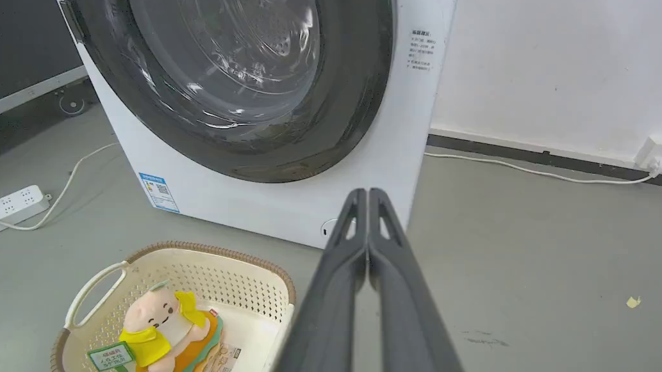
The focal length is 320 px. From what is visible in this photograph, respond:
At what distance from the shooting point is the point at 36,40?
1.038 metres

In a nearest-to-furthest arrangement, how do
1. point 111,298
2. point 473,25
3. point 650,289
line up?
point 111,298, point 650,289, point 473,25

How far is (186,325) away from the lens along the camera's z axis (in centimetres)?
49.9

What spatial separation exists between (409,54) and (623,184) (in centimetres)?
95.9

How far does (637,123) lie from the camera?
0.785 metres

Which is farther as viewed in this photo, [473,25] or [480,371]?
[473,25]

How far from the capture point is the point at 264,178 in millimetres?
544

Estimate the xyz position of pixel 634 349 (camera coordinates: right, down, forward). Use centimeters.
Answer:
(57.3, 31.3, 52.9)

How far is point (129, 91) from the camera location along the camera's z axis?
1.749ft

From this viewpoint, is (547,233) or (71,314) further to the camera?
(547,233)

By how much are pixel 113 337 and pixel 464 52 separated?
0.987 m

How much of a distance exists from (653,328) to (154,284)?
0.964 metres

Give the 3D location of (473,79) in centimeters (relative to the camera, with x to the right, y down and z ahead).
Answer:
(41.2, -31.1, 86.8)

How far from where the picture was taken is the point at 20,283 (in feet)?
2.272

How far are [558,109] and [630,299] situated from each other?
0.523m

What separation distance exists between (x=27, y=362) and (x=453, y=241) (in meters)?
0.867

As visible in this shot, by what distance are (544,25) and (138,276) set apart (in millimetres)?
1041

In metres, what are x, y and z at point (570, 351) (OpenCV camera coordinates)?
(0.443, 0.310, 0.538)

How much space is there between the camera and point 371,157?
49.4cm

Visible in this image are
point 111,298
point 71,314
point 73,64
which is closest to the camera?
point 71,314

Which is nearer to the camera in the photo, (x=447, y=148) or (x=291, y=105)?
(x=291, y=105)

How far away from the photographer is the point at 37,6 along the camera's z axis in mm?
1007

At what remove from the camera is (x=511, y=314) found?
0.601 metres
